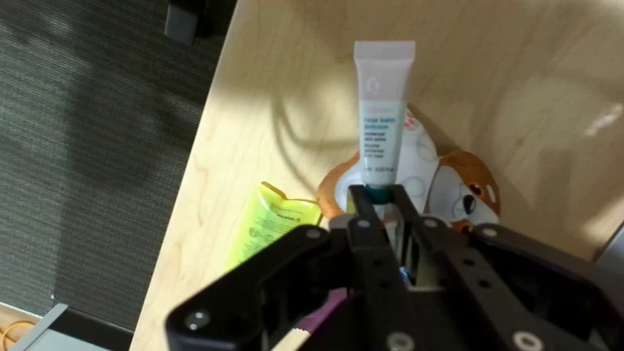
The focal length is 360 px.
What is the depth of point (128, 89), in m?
1.080
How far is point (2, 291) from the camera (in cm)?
137.3
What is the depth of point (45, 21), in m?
1.021
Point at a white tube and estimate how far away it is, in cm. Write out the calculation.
Position in the image: (382, 112)
Edge pixels: (384, 41), (384, 186)
Apparent size = 186 - 41 = 145 px
Actual size ~ 6.1 cm
Distance = focal length * actual size / apparent size = 360 * 6.1 / 145 = 15.1 cm
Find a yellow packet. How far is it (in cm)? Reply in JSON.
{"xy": [273, 224], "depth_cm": 29.6}
